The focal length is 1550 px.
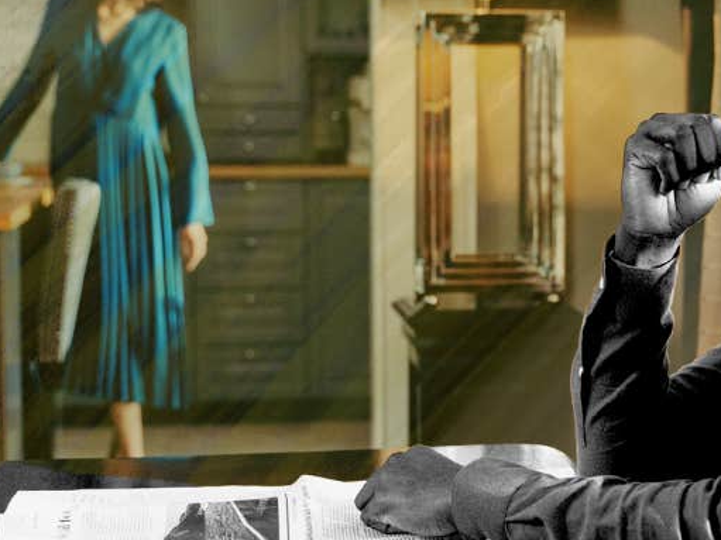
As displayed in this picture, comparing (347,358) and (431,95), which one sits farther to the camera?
(347,358)

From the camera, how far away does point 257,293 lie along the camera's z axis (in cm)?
466

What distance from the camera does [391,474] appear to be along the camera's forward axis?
129cm

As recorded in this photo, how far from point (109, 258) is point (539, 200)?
4.12ft

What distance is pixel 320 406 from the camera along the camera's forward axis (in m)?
4.67

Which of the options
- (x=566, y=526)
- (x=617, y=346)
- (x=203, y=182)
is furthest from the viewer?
(x=203, y=182)

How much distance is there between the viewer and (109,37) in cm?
447

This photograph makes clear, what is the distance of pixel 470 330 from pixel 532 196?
0.38 metres

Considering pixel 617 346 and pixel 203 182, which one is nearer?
pixel 617 346

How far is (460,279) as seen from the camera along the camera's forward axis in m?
3.93

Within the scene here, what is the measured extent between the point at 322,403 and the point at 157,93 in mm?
1025

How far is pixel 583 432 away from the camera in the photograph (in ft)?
4.61

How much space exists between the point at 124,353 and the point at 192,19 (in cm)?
112

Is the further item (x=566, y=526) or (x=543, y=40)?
(x=543, y=40)

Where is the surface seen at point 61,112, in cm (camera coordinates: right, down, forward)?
(-82, -44, 444)

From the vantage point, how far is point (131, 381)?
447 cm

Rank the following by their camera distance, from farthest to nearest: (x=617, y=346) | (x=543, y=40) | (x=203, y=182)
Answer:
(x=203, y=182) > (x=543, y=40) > (x=617, y=346)

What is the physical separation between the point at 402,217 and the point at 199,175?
1.90 feet

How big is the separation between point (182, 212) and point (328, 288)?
0.52 metres

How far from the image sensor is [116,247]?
4.42 meters

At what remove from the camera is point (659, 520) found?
3.39 ft

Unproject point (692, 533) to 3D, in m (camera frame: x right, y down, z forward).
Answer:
(0.22, 0.17, 1.01)

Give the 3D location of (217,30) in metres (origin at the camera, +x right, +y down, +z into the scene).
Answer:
(-0.44, -0.75, 4.95)
